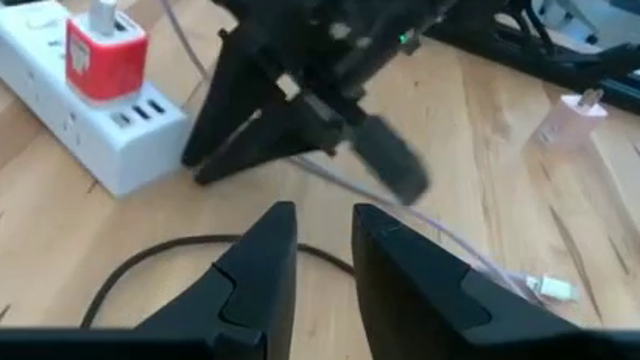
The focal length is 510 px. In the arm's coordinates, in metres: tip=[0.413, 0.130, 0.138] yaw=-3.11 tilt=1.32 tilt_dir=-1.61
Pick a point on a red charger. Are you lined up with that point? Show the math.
Red charger: pixel (105, 63)
Spot straight below the gripper: below the picture
Error right in the picture ≈ -0.084 m
Error up in the picture ≈ 0.140 m
Picture right, in the arm's axes = (cos(yaw), sin(yaw)) = (cos(-3.11), sin(-3.11)) = (-1.000, -0.032)
Picture up, in the arm's axes = (-sin(yaw), cos(yaw)) = (0.032, -1.000)
Move = error right * picture right + error up * picture up = -0.084 * (-1.000, -0.032) + 0.140 * (0.032, -1.000) = (0.088, -0.137) m
New position = tip + move = (0.413, 0.130) + (0.088, -0.137) = (0.501, -0.007) m
Distance to move = sqrt(0.088^2 + (-0.137)^2) = 0.163 m
Lined up (within 0.02 m)? 0.163 >= 0.02, so no
